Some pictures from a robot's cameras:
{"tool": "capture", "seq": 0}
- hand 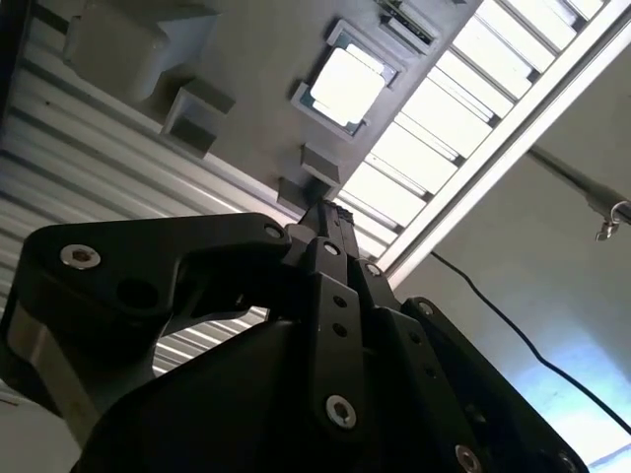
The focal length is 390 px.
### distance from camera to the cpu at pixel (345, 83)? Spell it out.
twenty-seven centimetres

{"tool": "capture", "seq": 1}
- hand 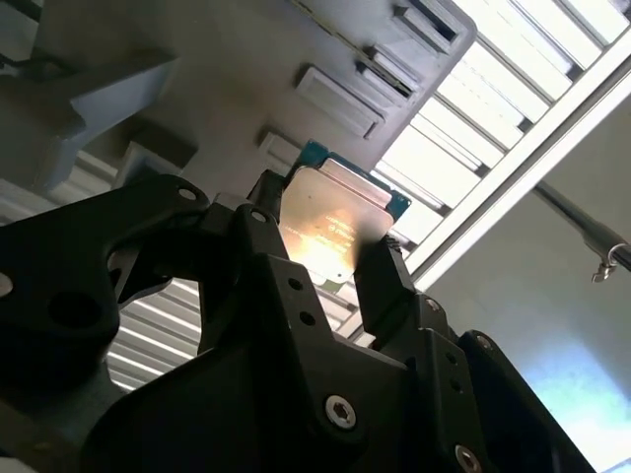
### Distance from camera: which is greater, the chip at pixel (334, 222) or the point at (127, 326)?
the point at (127, 326)

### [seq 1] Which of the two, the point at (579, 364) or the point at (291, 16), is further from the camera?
the point at (579, 364)

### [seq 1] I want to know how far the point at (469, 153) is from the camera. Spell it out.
twenty-eight centimetres

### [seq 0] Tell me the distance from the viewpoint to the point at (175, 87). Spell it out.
twenty-eight centimetres

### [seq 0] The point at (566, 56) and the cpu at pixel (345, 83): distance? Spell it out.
seventeen centimetres

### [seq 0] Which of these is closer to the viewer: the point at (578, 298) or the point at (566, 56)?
the point at (566, 56)

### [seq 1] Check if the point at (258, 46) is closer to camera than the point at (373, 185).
no

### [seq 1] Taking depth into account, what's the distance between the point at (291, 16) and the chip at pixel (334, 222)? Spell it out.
fifteen centimetres

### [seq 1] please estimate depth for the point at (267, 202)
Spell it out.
thirteen centimetres

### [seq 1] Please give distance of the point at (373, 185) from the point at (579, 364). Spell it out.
one hundred ninety-two centimetres

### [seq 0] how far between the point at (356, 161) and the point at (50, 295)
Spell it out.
twenty-seven centimetres

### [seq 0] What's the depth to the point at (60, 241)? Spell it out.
seven centimetres

